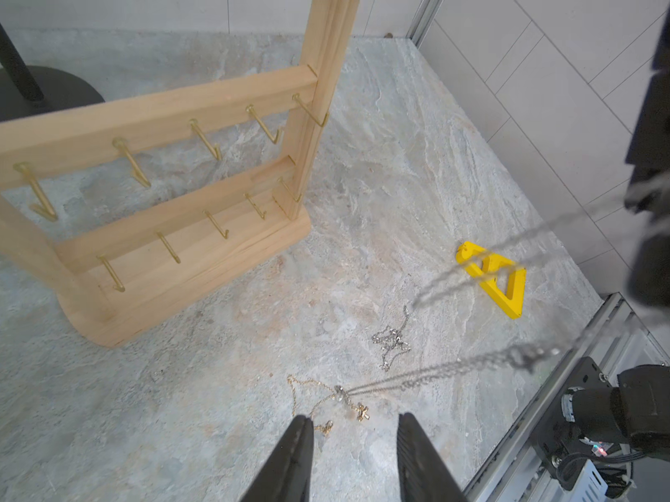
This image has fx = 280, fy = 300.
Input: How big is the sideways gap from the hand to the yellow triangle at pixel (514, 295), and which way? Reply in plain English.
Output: Compared with the fingertips, the yellow triangle at pixel (514, 295) sits off to the side by 249 mm to the right.
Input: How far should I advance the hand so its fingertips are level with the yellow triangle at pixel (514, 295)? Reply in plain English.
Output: The forward offset of the yellow triangle at pixel (514, 295) from the gripper's fingertips along the gripper's pointing direction is 308 mm.
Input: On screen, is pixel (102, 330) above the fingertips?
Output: Yes.
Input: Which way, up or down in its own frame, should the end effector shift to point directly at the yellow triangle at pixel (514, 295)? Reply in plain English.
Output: In gripper coordinates, pointing straight at the yellow triangle at pixel (514, 295) requires the gripper to move down.
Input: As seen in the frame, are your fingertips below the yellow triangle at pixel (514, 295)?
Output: Yes.
